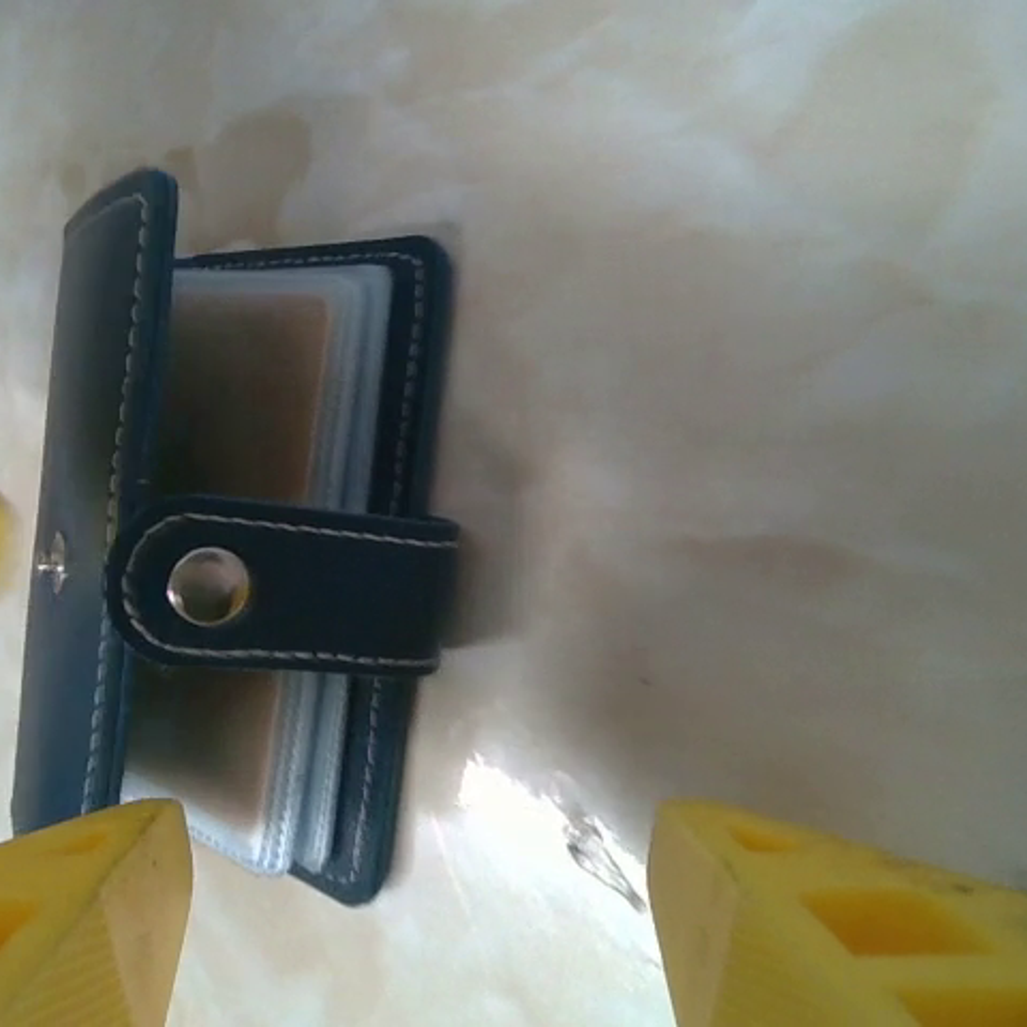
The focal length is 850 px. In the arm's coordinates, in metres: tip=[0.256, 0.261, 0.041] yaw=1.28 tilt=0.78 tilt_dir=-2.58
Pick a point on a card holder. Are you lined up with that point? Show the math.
Card holder: pixel (247, 580)
Spot straight below the gripper: (550, 779)
Gap right in the picture ≈ -0.025 m
Gap up in the picture ≈ 0.028 m
Picture right, in the arm's axes = (cos(yaw), sin(yaw)) = (cos(1.28), sin(1.28)) = (0.287, 0.958)
Picture up, in the arm's axes = (-sin(yaw), cos(yaw)) = (-0.958, 0.287)
Move = gap right × picture right + gap up × picture up = -0.025 × (0.287, 0.958) + 0.028 × (-0.958, 0.287) = (-0.034, -0.016) m
Goal = tip + move = (0.256, 0.261) + (-0.034, -0.016) = (0.222, 0.245) m
Distance to move = √((-0.034)² + (-0.016)²) = 0.038 m
Lined up (within 0.02 m)? 0.038 ≥ 0.02, so no
